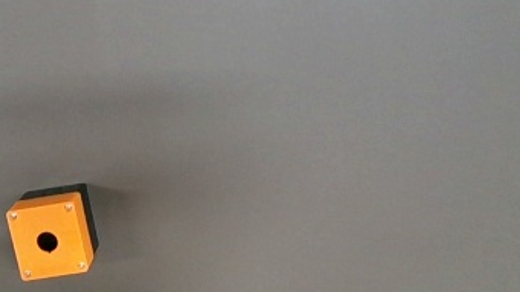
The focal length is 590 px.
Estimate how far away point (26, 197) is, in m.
0.656
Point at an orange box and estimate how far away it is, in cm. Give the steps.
Pixel: (49, 225)
Edges: (45, 190), (61, 276)
Span in the image = sqrt((61 - 45)^2 + (276 - 190)^2) = 87 px
Physical span: about 9.1 cm
Depth = focal length * physical span / span in the image = 590 * 9.1 / 87 = 61.7 cm
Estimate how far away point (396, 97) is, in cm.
63.2
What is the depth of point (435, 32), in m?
0.618
